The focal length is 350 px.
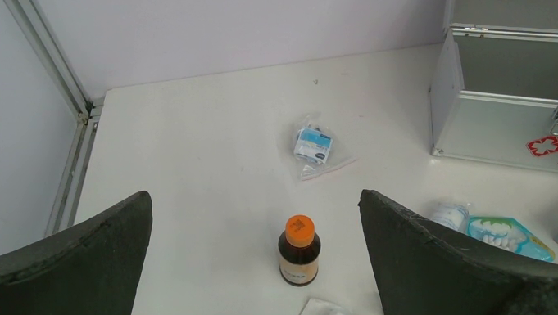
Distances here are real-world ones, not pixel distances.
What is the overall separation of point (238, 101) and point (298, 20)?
18.0 centimetres

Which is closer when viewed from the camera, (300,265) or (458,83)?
(300,265)

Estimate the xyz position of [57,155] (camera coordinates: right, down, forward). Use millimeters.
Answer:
(-367, -4, 564)

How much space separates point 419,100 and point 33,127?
61.7cm

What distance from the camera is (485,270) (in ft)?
0.23

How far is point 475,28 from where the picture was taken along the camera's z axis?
0.54m

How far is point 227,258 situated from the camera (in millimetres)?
428

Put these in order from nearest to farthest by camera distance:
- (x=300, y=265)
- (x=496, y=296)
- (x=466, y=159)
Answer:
(x=496, y=296)
(x=300, y=265)
(x=466, y=159)

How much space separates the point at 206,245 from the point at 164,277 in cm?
6.3

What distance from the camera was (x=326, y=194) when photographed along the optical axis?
0.49 m

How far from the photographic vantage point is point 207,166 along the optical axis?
52.6cm

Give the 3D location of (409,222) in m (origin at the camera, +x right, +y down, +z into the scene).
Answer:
(0.038, 0.019, 0.106)

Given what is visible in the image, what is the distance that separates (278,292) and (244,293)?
3.8 cm

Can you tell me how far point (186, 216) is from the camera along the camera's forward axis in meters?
0.47

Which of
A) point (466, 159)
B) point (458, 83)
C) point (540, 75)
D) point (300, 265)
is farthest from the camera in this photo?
point (540, 75)

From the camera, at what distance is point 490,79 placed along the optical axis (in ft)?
1.92

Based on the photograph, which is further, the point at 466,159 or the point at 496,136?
the point at 466,159

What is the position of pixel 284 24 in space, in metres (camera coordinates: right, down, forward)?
(0.009, -0.237, 0.632)

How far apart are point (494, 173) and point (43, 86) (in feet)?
2.29

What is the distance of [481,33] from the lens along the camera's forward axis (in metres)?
0.54

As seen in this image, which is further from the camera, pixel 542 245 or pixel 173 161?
pixel 173 161

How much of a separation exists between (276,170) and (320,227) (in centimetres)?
11.0

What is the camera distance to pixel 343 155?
53.3 cm
